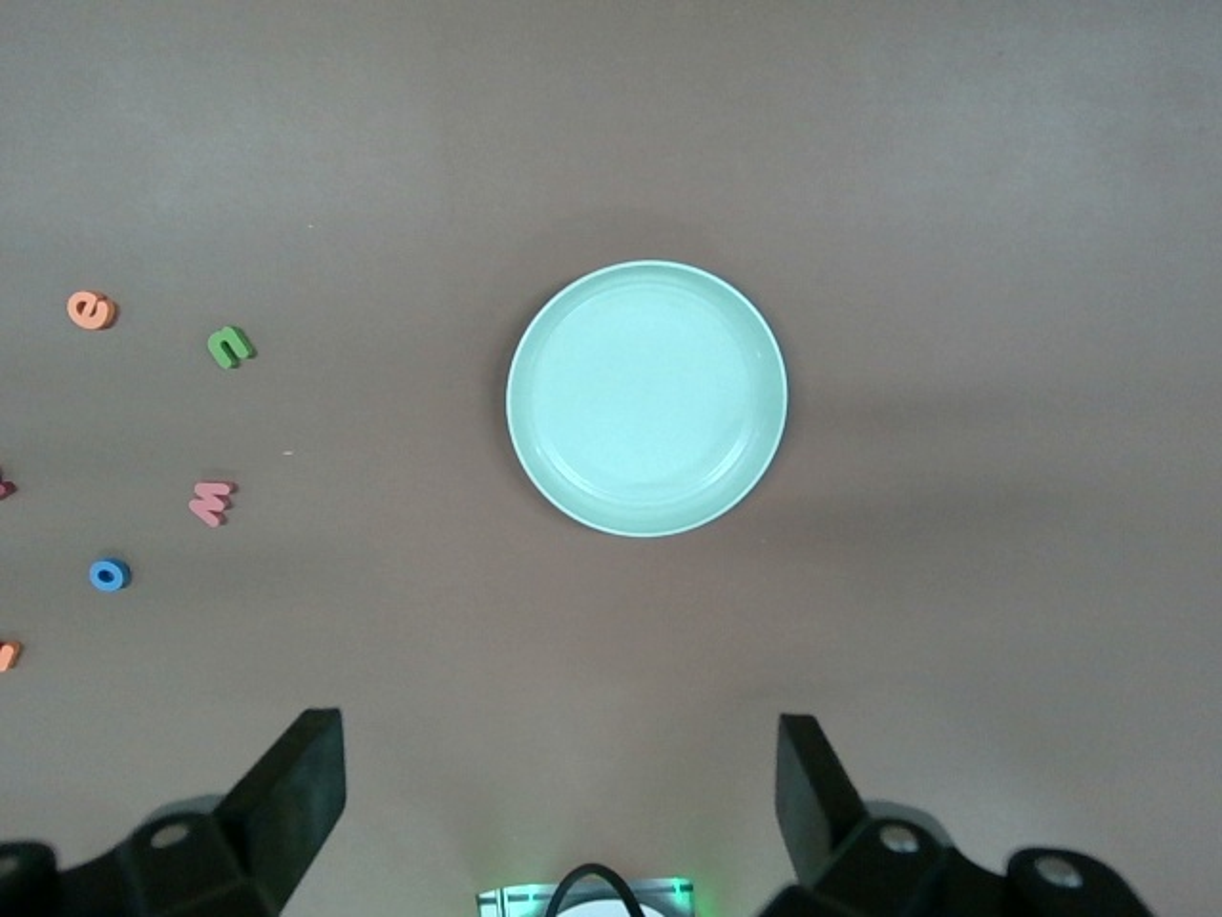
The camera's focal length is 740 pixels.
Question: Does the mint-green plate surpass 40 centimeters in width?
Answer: no

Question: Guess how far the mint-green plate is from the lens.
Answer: around 54.1 centimeters

